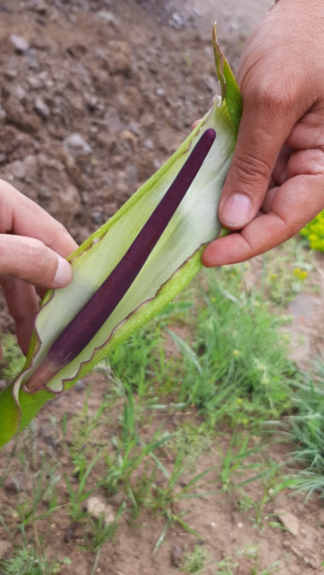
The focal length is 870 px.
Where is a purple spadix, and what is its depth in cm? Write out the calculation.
Location: (119, 274)
Edge pixels: (35, 390), (215, 132)
Size in the image = √((215 - 35)² + (390 - 132)²) = 315 px
Real size ≈ 14.5 cm
Depth = focal length · real size / size in the image = 870 · 14.5 / 315 = 40.0 cm
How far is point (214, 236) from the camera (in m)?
0.428
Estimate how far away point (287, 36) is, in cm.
43.1
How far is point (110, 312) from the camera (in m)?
0.404
